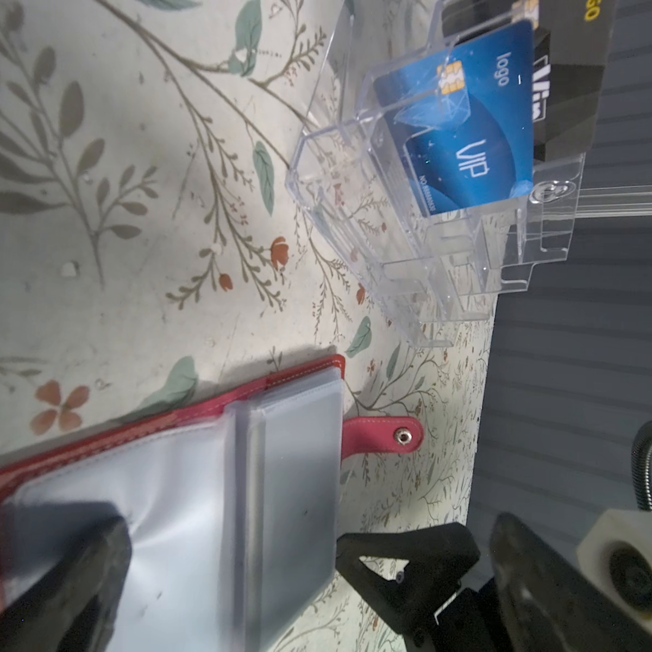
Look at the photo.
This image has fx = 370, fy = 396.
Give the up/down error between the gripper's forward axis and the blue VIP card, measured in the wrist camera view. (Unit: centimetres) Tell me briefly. Moving 8.6 cm up aligns it.
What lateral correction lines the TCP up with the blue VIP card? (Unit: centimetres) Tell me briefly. It comes to 6.5 cm right.
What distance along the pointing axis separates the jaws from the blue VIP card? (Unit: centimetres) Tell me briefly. 11.0 cm forward.
